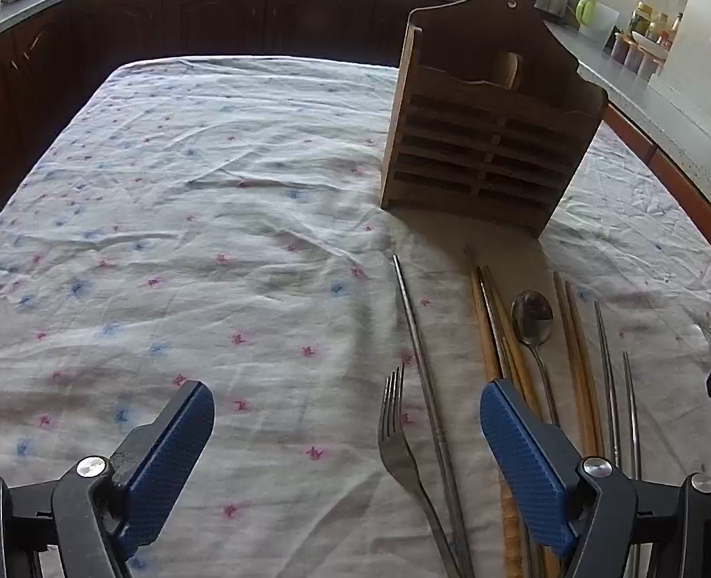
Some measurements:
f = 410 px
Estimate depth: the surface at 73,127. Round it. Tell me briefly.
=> About 13 inches from the camera.
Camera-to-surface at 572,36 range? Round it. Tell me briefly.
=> 40 inches.
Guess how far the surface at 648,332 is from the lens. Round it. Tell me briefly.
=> Around 11 inches.
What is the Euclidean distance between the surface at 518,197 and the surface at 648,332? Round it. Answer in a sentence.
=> It's about 6 inches.
